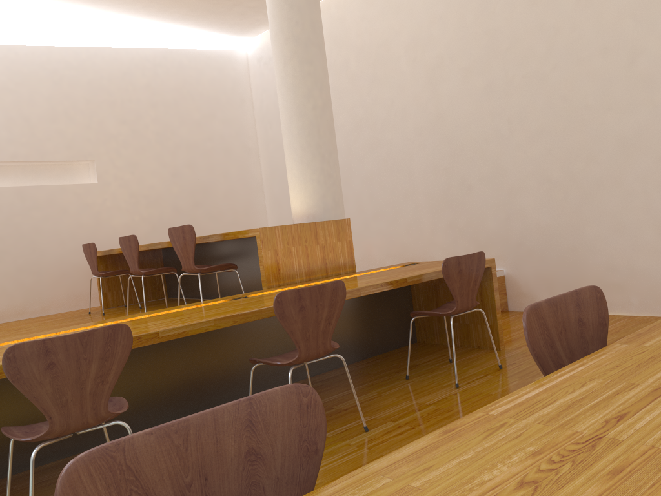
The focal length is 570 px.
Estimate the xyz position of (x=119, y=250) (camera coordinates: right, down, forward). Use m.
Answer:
(-1.99, 0.02, 5.39)

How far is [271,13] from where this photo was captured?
4.48 m

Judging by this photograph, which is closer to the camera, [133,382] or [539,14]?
[133,382]

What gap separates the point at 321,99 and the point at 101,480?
159 inches

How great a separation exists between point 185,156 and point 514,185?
413 centimetres

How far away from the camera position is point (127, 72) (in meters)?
6.78

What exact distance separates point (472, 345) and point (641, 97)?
7.14ft

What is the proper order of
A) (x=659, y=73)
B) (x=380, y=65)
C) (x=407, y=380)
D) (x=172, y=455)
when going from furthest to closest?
(x=380, y=65), (x=659, y=73), (x=407, y=380), (x=172, y=455)

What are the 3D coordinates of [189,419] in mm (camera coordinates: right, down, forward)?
(-189, 230, 767)

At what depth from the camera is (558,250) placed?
4.75 meters

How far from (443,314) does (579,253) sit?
2.05 meters

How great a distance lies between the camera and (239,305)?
2821 millimetres

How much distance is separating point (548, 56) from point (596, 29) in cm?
41

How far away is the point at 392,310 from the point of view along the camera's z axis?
4158mm

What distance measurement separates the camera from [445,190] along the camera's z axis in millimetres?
5556

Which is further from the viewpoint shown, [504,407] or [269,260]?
[269,260]

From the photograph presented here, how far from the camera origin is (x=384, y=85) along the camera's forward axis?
6010 millimetres

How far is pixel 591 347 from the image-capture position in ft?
4.72

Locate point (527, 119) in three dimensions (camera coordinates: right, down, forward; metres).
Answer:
(1.66, -1.08, 4.82)

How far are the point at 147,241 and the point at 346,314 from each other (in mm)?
3780

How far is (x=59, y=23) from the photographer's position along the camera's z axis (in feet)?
21.1

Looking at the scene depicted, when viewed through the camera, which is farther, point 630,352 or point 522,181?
point 522,181

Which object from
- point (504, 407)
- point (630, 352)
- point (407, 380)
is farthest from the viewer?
point (407, 380)
